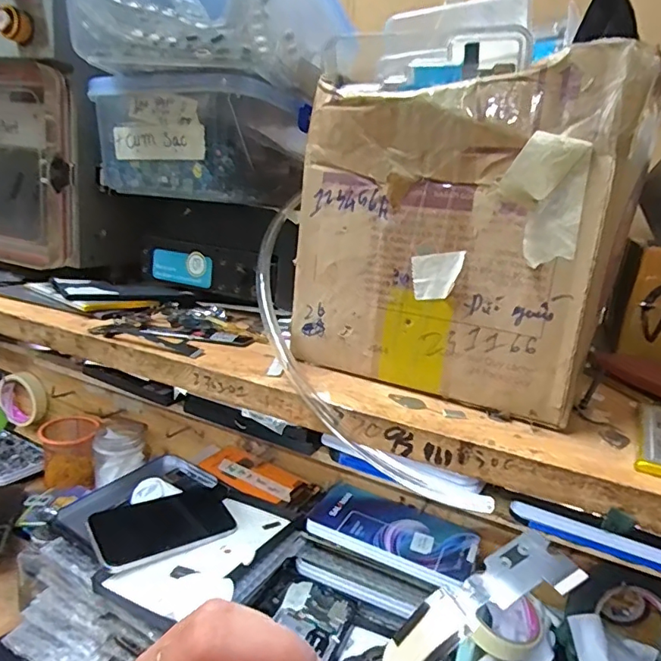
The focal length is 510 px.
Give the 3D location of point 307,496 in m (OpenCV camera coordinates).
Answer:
(-0.029, 0.210, 0.639)

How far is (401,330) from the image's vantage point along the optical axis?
0.284m

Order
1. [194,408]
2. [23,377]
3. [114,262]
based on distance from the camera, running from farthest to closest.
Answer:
[23,377] > [194,408] > [114,262]

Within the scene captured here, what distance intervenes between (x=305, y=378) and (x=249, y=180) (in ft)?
0.539

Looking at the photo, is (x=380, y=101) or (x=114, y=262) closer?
(x=380, y=101)

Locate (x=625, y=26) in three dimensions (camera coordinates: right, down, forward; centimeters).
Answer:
(14.8, -15.2, 25.3)

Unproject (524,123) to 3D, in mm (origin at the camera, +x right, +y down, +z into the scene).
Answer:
(89, -95, 233)

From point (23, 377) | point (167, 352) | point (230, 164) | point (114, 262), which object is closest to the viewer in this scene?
point (167, 352)

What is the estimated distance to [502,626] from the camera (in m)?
0.550

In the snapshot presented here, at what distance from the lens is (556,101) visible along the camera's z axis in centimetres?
22.7

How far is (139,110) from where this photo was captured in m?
0.368

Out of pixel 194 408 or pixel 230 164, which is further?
pixel 194 408

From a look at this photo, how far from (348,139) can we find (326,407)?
0.474 ft

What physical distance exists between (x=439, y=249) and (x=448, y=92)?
7.5cm

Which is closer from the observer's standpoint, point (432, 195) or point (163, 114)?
point (432, 195)

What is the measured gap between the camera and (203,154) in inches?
13.89

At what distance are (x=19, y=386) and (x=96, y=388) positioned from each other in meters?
0.192

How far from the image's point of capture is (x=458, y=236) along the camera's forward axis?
26.0 cm

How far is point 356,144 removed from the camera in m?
0.273

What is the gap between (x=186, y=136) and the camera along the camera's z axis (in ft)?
1.163

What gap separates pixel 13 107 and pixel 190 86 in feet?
0.566

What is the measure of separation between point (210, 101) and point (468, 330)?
234mm

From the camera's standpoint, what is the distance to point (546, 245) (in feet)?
0.785
